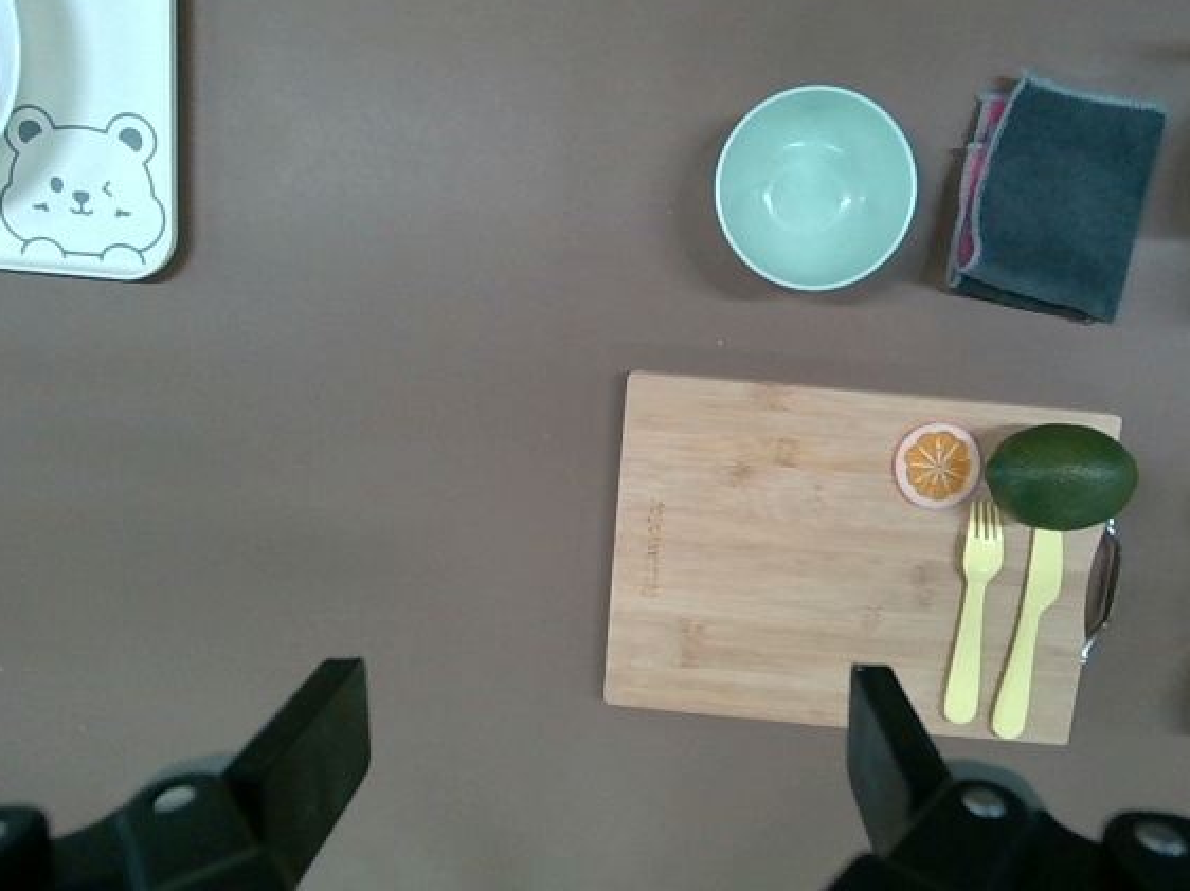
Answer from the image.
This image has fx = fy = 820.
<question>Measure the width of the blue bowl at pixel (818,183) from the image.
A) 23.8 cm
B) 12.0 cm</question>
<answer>B</answer>
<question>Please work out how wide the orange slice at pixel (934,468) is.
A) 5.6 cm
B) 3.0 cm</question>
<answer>A</answer>
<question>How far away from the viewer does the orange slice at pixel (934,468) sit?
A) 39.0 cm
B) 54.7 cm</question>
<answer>B</answer>
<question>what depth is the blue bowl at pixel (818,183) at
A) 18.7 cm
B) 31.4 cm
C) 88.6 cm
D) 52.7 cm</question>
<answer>D</answer>
